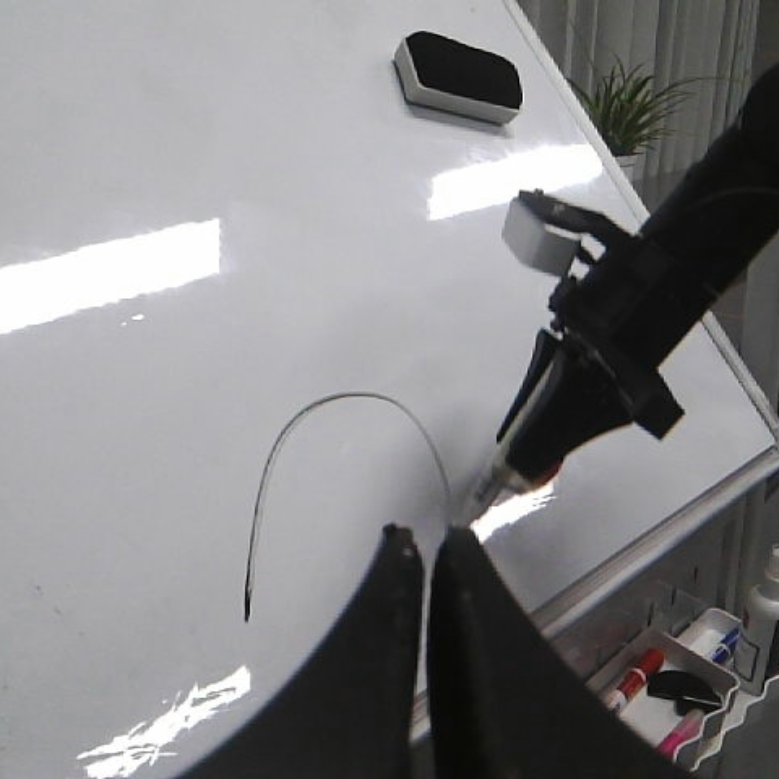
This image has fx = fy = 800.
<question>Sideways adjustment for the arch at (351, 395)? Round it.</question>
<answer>Left 4 cm</answer>
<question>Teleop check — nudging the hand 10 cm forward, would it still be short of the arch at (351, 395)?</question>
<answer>Yes</answer>
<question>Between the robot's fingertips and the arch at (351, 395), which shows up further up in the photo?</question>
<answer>The arch at (351, 395)</answer>
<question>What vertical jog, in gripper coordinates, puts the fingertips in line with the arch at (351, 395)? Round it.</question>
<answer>Down 12 cm</answer>
